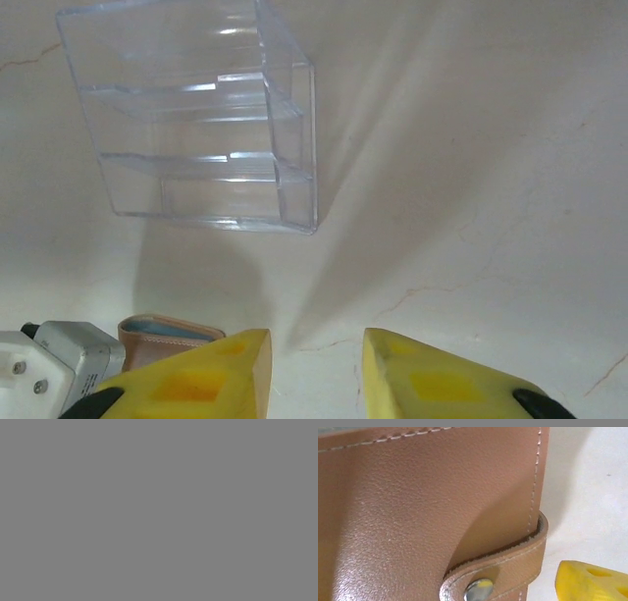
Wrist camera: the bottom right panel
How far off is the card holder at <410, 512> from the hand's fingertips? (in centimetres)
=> Approximately 4.0 cm.
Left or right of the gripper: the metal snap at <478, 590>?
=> From what I can see, right.
